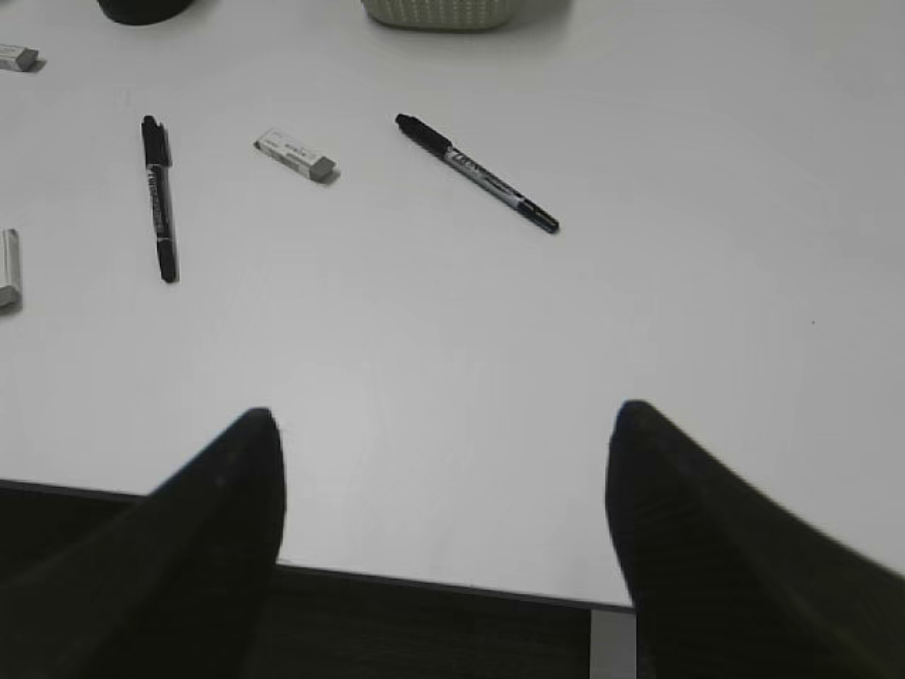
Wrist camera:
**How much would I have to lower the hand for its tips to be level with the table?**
Approximately 22.3 cm.

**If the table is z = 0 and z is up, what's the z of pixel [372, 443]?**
Approximately 0.0 cm.

